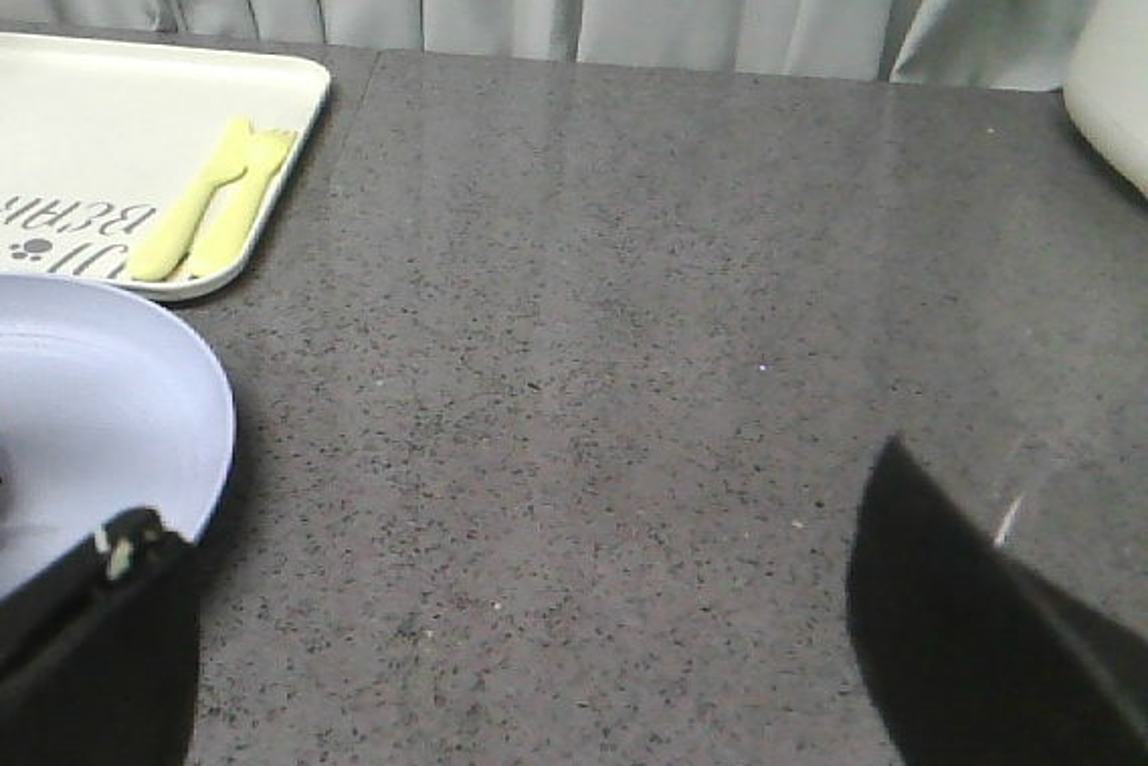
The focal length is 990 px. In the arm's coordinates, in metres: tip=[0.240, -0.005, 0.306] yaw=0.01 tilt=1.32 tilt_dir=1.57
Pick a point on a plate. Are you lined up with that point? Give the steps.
Plate: pixel (79, 403)
Where the gripper would land if lowered vertically: below the picture
Gap right in the picture ~ -0.172 m
Gap up in the picture ~ 0.234 m
Picture right, in the arm's axes = (cos(yaw), sin(yaw)) = (cos(0.01), sin(0.01)) = (1.000, 0.010)
Picture up, in the arm's axes = (-sin(yaw), cos(yaw)) = (-0.010, 1.000)
Move = gap right * picture right + gap up * picture up = -0.172 * (1.000, 0.010) + 0.234 * (-0.010, 1.000) = (-0.174, 0.232) m
Target = tip + move = (0.240, -0.005) + (-0.174, 0.232) = (0.066, 0.227) m
Length of the move = sqrt((-0.174)**2 + 0.232**2) = 0.290 m
Lined up (within 0.02 m)? 0.290 >= 0.02, so no
